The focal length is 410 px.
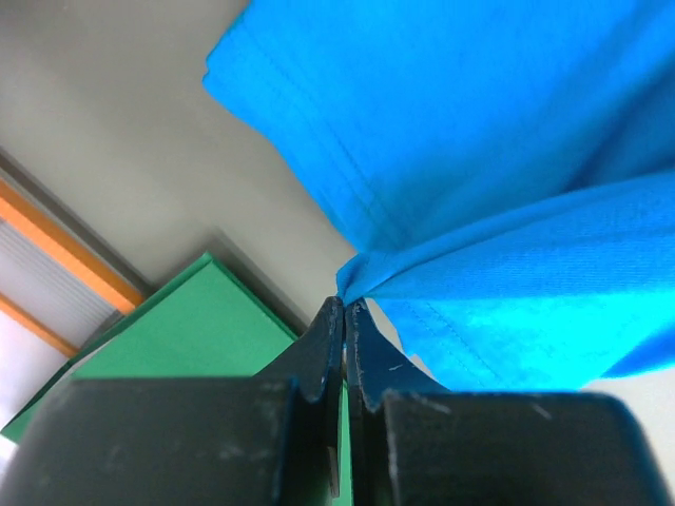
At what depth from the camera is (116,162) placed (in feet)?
0.671

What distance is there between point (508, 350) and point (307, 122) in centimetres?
11.8

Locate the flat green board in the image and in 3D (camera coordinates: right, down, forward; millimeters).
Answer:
[200,327], at (-78, 40, 225)

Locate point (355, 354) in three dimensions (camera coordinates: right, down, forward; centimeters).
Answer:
(0.3, 2.2, 9.1)

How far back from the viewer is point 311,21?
0.120m

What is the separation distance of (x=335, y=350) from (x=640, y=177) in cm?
9.9

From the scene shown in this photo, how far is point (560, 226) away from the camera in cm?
13.0

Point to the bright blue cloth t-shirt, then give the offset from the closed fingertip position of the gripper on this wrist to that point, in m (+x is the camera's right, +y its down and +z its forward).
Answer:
(475,158), offset (0.041, -0.049, -0.018)

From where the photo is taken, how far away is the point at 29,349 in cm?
35.1

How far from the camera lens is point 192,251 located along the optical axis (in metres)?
0.229

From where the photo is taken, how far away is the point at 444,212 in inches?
5.57

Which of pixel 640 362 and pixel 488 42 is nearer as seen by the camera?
pixel 488 42

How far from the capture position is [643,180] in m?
0.115

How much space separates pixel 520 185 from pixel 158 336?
20.7 centimetres

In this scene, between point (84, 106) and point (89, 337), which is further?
point (89, 337)

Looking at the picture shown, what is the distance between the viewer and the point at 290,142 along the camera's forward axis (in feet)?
0.473

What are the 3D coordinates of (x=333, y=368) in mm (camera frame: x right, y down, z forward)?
(-2, 23, 83)

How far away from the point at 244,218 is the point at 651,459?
0.182m

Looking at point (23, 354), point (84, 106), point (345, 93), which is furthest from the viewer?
point (23, 354)
